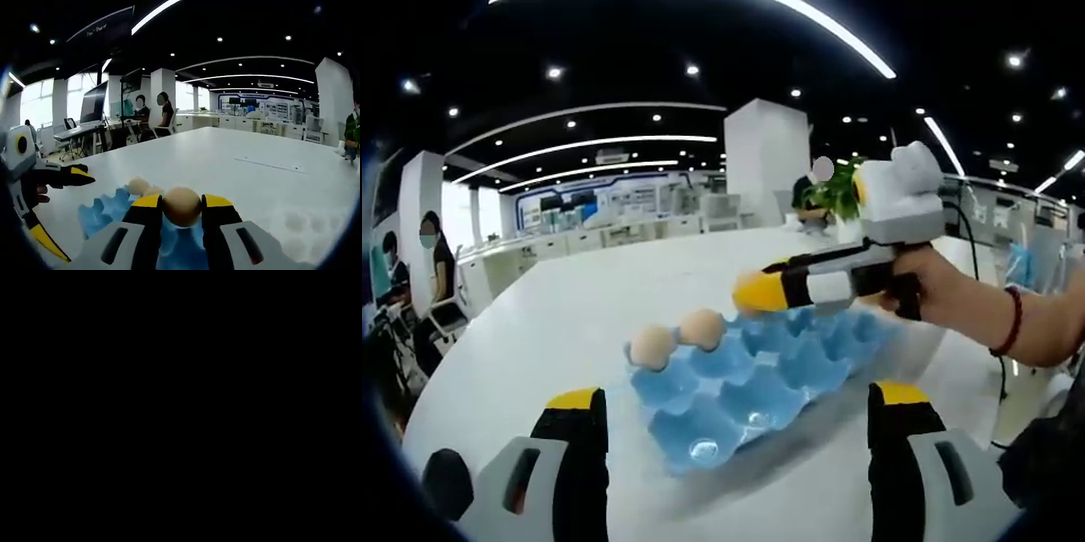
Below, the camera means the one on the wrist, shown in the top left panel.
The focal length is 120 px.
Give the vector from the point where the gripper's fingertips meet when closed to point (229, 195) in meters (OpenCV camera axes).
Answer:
(0.084, 0.058, 0.080)

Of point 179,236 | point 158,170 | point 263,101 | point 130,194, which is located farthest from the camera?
point 263,101

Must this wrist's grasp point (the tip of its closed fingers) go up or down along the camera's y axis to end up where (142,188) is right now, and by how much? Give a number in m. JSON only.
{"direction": "down", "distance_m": 0.022}

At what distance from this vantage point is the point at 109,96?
3.770 m

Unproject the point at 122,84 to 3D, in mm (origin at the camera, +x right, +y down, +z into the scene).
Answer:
(-921, -871, 1546)

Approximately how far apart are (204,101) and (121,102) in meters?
5.164

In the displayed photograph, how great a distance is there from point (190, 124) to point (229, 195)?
319.6 centimetres

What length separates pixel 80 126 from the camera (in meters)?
0.601

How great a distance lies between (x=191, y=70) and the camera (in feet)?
15.691

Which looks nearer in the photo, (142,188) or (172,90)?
(142,188)

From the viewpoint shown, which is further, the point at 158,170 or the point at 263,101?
the point at 263,101

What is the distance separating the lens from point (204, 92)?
5974 millimetres

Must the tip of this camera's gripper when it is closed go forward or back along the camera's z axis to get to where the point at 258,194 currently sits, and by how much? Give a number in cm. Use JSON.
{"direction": "forward", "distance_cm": 6.5}

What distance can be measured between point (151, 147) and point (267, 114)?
10.712 ft

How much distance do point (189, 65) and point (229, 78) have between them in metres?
2.605

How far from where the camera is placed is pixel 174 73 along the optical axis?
4455 millimetres

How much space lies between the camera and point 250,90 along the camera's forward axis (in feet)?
19.003

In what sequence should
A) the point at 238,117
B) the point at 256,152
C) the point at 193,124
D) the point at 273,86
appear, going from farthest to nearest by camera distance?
the point at 273,86
the point at 193,124
the point at 238,117
the point at 256,152

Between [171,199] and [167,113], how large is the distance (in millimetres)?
2121

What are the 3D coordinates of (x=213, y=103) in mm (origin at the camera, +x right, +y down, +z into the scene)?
(1768, -2017, 6287)

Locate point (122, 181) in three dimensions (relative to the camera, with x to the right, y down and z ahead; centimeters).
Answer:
(-15.2, 10.4, 26.1)

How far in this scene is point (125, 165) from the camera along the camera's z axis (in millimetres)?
347

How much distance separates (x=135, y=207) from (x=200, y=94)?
638.9cm

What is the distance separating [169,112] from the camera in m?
2.153

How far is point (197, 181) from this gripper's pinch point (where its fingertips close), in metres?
0.150

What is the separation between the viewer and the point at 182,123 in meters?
3.532

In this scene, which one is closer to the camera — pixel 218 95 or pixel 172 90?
pixel 172 90
